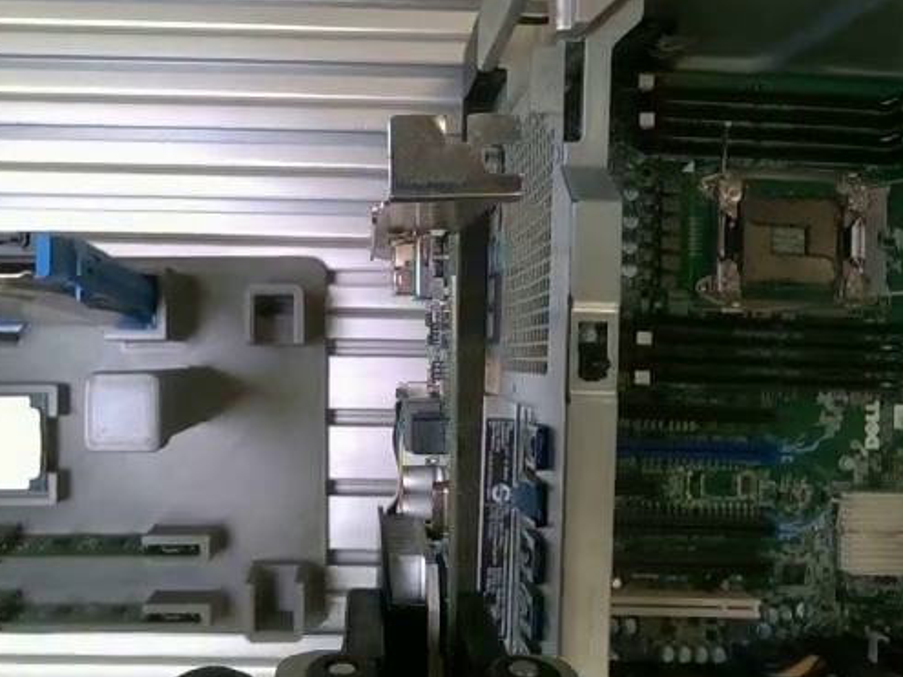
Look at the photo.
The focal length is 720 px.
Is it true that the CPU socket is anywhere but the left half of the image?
yes

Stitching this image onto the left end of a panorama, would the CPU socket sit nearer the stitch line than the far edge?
yes

